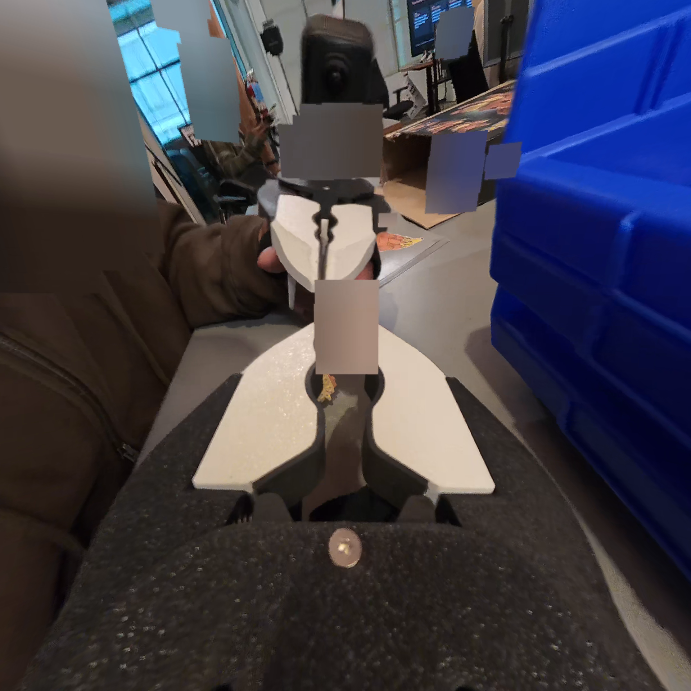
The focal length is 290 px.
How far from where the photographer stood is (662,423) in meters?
0.081

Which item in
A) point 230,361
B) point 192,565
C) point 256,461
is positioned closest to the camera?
point 192,565

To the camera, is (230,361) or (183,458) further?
(230,361)

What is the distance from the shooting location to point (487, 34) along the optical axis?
1495mm

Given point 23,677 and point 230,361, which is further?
point 230,361

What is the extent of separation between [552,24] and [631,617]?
209mm

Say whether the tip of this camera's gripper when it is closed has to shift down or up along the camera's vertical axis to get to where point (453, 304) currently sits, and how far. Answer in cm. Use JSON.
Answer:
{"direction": "up", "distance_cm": 2.9}

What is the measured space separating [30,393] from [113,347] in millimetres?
83

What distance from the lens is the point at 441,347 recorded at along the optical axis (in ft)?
0.756

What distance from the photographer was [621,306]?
84 millimetres

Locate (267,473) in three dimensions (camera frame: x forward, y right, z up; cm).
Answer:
(6.5, -1.8, -2.9)

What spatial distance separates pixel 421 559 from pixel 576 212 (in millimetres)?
106

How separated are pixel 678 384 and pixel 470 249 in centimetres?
27.6

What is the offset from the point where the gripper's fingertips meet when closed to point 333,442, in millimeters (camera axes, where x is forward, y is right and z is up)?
(54, -8, -75)

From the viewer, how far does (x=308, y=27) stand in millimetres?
164

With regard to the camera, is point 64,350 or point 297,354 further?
point 64,350

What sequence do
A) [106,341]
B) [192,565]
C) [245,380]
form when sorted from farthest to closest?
[106,341] → [245,380] → [192,565]

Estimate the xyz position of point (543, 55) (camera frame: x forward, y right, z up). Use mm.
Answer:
(99, 68, 99)

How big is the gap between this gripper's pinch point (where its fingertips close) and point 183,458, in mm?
92

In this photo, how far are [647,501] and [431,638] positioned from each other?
0.371 ft

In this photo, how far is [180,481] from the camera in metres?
0.063

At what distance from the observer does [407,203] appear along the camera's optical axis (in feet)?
1.516

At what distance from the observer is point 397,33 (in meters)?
4.990

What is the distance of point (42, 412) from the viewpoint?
0.173 meters

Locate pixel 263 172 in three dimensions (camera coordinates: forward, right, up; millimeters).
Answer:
(2125, -603, 1270)

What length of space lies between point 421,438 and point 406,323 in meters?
0.198

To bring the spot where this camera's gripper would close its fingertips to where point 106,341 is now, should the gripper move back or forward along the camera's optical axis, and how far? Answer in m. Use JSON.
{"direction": "forward", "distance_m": 0.096}
